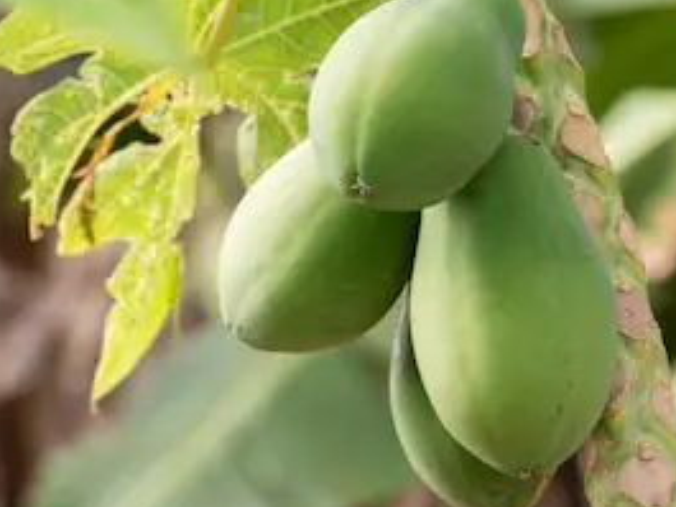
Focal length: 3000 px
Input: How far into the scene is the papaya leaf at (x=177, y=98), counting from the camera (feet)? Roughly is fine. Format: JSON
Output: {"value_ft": 5}
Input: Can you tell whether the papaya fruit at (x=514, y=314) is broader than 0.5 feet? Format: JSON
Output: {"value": false}
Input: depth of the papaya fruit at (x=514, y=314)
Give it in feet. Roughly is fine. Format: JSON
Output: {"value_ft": 4}
